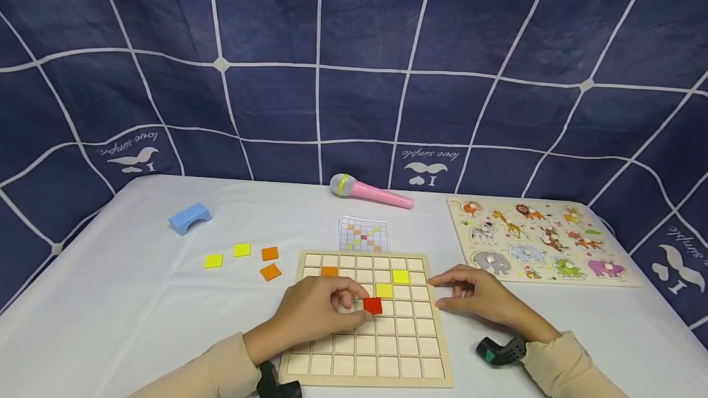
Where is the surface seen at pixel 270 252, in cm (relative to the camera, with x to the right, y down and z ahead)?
(-14.1, 10.2, 55.2)

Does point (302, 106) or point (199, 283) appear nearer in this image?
point (199, 283)

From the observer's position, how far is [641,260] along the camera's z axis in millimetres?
575

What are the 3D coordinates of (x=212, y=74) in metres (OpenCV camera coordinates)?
(-0.227, -0.223, 0.509)

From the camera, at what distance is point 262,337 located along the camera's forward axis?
0.38 m

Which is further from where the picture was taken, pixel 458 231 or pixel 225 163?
pixel 225 163

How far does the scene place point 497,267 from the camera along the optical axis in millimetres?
559

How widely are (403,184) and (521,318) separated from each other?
37.4 cm

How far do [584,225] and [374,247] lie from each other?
444 mm

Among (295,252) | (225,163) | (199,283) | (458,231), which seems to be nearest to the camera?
(199,283)

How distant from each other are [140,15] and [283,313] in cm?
50.6

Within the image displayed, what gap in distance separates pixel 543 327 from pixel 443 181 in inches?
14.56

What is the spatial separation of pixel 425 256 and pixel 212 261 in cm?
36.2

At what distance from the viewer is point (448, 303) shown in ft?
1.58

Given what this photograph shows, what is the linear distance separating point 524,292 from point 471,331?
129 millimetres

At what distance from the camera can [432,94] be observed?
56.3 cm

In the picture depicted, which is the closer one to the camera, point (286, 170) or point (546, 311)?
point (546, 311)

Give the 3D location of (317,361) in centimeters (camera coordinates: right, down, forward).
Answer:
(-4.7, 23.4, 42.5)

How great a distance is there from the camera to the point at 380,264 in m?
0.55

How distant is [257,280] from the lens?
20.17 inches

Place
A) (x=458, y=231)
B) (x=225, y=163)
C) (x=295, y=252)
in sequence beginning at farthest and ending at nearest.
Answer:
(x=225, y=163)
(x=458, y=231)
(x=295, y=252)

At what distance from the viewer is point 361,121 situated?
608 millimetres

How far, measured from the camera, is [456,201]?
2.271 ft
